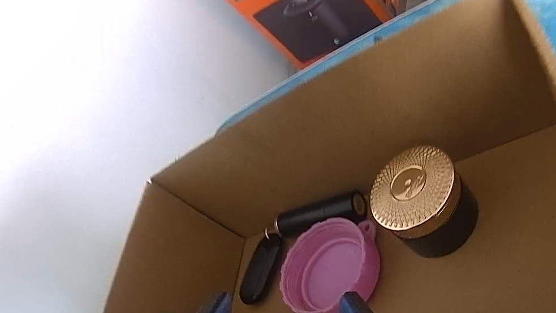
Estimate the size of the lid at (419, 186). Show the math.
Physical size ≈ 5.7 cm
Edges: (390, 230), (443, 151)
Size in pixels = √((443 − 390)² + (230 − 151)²) = 95 px
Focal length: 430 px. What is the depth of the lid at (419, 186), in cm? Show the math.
Depth = focal length × physical size / size in pixels = 430 × 5.7 / 95 = 25.8 cm
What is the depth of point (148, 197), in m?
0.352
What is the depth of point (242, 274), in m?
0.392
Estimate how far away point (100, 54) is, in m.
1.041
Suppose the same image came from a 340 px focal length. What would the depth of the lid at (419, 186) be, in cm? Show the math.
Depth = focal length × physical size / size in pixels = 340 × 5.7 / 95 = 20.4 cm
